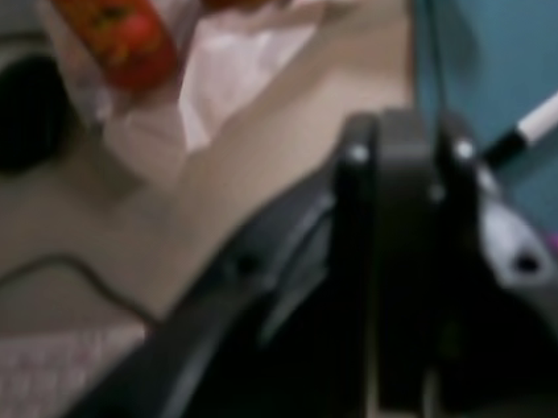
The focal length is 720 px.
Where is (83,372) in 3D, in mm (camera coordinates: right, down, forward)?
(-115, 100, 464)

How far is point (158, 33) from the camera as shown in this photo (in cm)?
55.3

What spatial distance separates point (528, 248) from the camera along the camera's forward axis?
8.3 centimetres

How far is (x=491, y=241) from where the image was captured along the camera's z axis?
8.5 cm

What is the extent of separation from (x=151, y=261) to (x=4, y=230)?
0.423 ft

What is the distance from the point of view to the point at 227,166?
523mm

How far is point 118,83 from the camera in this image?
1.864 ft

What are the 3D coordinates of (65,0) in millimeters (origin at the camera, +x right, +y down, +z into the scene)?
(-137, -138, 502)

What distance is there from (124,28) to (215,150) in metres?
0.10

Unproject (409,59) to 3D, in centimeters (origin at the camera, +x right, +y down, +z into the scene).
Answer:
(9.7, -10.9, 51.5)

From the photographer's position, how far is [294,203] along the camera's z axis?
98 mm

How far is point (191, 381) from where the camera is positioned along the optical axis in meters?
0.07

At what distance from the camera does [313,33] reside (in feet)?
1.81

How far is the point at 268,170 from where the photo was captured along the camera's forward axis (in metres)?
0.51
